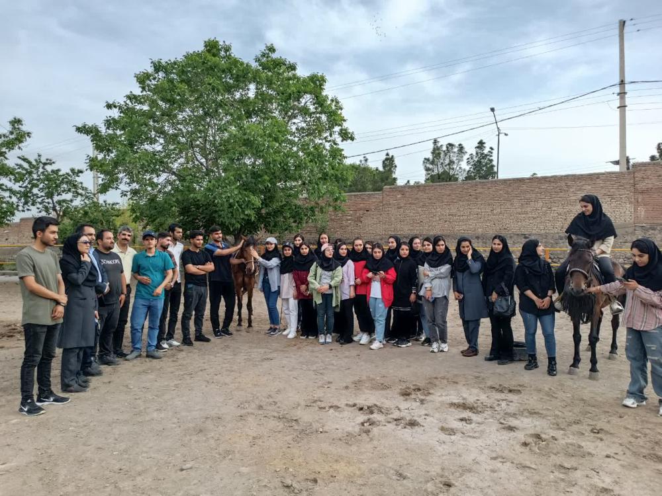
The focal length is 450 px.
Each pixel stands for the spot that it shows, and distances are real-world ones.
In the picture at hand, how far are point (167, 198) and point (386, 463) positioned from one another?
13.1 m

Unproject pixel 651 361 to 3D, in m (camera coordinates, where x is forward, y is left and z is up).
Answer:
(4.43, -3.12, -1.11)

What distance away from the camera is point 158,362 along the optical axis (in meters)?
6.27

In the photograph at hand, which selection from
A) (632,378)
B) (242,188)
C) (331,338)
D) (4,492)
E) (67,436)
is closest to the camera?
(4,492)

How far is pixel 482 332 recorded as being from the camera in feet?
27.5

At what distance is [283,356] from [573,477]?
4.20 m

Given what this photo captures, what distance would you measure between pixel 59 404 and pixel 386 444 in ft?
10.8

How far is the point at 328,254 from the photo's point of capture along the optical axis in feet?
24.2

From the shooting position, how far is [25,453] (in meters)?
3.58

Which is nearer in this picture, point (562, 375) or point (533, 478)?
point (533, 478)

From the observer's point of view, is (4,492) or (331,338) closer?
(4,492)

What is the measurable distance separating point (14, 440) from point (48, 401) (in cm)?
78

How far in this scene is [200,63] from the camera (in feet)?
48.5

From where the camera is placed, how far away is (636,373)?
4520 mm

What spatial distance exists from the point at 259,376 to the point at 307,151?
1098 cm

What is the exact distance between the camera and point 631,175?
16391mm

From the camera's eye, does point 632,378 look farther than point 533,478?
Yes

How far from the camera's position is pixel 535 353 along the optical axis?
584 centimetres

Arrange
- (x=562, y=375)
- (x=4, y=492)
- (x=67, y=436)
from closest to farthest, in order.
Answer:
(x=4, y=492) < (x=67, y=436) < (x=562, y=375)

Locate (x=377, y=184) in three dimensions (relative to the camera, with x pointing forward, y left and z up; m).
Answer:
(42.50, -4.36, 5.91)

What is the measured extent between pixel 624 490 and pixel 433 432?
55.7 inches

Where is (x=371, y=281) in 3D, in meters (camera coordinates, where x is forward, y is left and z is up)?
(7.27, -0.64, -0.53)

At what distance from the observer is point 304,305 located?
796cm
